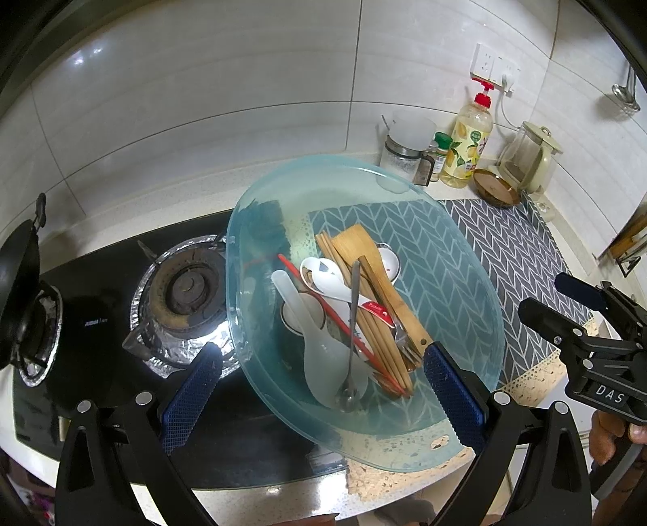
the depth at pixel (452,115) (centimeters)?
The estimated depth of pixel (452,115) from the camera is 42.7 centimeters.

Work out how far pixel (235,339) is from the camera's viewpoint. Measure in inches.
The estimated depth of pixel (235,339) from the camera is 6.3 inches.

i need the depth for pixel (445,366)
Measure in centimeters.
From where the picture was taken, pixel (445,366) is about 8.8 centimeters away.

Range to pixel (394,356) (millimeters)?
Pixel (394,356) appears at a camera distance of 263 millimeters.

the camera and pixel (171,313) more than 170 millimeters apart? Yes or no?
yes

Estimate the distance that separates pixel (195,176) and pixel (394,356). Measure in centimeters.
Measured point to point, pixel (195,176) and pixel (394,356) are 45.0 centimeters apart.

